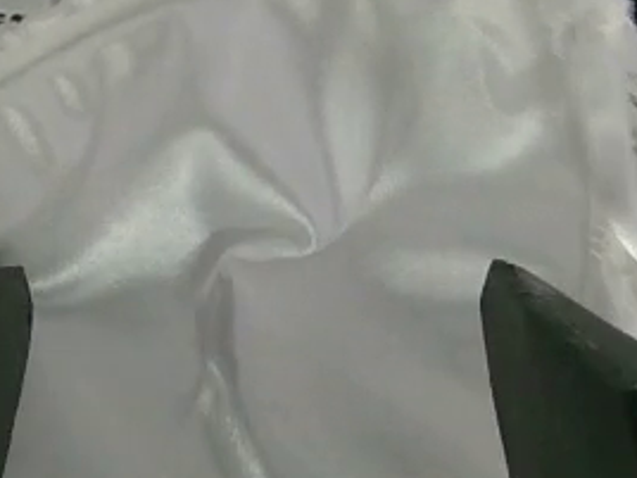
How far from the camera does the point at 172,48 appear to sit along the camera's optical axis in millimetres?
141

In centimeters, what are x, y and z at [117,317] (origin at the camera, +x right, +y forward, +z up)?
(-3.3, 14.9, -1.3)

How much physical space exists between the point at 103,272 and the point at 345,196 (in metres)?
0.042

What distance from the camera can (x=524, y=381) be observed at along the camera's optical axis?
0.428ft

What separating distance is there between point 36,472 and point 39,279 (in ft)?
0.096

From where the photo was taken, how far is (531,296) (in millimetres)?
131

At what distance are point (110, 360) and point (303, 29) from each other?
0.200 feet

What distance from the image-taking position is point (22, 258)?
14.2 cm

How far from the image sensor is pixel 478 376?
159 mm

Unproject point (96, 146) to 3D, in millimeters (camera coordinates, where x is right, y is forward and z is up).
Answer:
(-35, 142, 14)

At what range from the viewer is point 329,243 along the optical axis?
0.513 feet

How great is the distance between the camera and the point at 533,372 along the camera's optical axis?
0.415ft

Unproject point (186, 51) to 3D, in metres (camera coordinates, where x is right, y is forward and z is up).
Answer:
(-0.021, 0.142, 0.029)

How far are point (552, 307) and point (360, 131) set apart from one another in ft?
0.147

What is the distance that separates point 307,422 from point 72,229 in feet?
0.162

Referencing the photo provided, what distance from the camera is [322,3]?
0.144 meters

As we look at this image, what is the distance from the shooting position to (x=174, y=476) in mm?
149

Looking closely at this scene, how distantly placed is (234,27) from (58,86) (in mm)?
29
